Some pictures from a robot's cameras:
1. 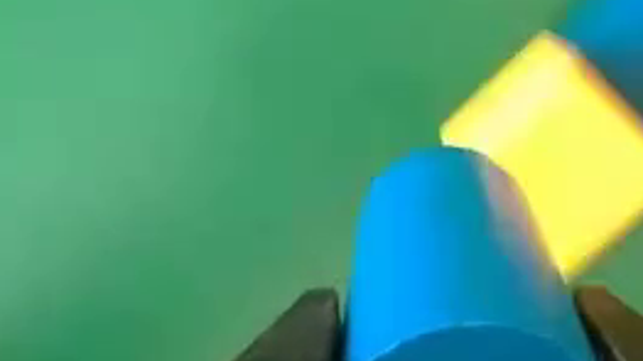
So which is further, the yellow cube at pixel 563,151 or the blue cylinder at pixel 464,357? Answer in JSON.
{"estimate": "yellow cube"}
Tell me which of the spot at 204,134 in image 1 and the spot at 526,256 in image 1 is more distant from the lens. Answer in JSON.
{"estimate": "spot at 204,134 in image 1"}
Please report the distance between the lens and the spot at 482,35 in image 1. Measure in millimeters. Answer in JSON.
{"estimate_mm": 172}
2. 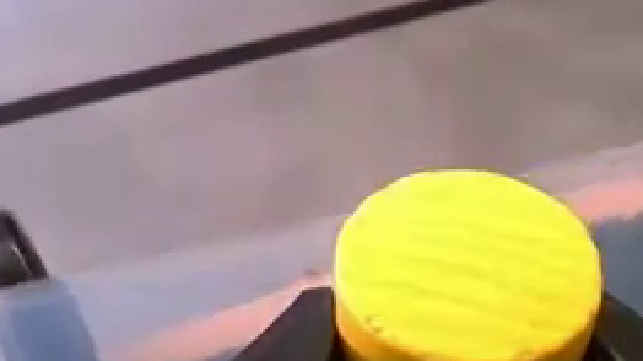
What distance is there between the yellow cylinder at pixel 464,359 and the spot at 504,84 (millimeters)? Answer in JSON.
{"estimate_mm": 1600}
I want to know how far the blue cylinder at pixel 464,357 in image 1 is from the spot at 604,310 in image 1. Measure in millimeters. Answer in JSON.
{"estimate_mm": 29}
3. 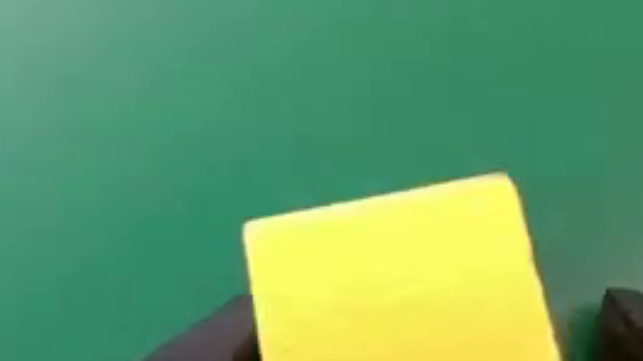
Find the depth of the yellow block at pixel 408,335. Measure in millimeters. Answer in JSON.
{"estimate_mm": 78}
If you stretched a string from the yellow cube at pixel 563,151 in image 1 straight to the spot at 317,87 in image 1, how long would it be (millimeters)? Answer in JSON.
{"estimate_mm": 59}
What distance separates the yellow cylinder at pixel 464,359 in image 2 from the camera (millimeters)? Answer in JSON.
{"estimate_mm": 83}
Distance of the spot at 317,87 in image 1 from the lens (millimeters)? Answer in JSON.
{"estimate_mm": 178}
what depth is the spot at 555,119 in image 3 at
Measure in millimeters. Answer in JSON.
{"estimate_mm": 120}
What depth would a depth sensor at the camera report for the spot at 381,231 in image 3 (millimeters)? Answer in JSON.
{"estimate_mm": 82}
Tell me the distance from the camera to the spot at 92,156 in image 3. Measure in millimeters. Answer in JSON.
{"estimate_mm": 123}
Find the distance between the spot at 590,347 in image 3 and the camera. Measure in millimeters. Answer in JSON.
{"estimate_mm": 108}
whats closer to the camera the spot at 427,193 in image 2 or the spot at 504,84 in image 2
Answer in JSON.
{"estimate": "spot at 427,193 in image 2"}
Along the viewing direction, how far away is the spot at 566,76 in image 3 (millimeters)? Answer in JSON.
{"estimate_mm": 122}
